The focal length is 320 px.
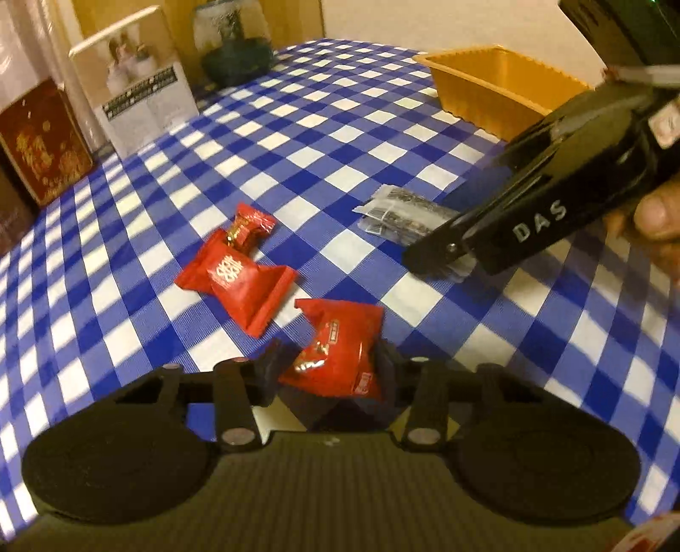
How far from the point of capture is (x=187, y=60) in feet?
1.448

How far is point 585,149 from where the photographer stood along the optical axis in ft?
0.255

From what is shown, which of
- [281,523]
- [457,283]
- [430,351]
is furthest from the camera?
[457,283]

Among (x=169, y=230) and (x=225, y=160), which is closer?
(x=169, y=230)

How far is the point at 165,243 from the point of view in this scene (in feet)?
0.792

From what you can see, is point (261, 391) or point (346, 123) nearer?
point (261, 391)

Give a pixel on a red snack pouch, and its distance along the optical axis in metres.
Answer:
[335, 353], 0.134 metres

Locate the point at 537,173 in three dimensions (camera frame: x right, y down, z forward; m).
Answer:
(0.080, -0.037, 0.100)

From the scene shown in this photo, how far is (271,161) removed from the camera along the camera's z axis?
11.54 inches

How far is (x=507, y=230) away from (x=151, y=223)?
281mm

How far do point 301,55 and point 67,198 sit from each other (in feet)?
1.613

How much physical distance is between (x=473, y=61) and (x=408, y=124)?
0.158 metres

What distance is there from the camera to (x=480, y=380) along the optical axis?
82mm

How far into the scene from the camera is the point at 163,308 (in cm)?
20.0

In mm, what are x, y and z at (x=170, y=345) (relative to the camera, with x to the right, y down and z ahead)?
(-103, 50, 182)

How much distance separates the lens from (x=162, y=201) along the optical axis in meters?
0.280

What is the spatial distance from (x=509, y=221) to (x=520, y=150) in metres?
0.095

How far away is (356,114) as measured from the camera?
336 mm
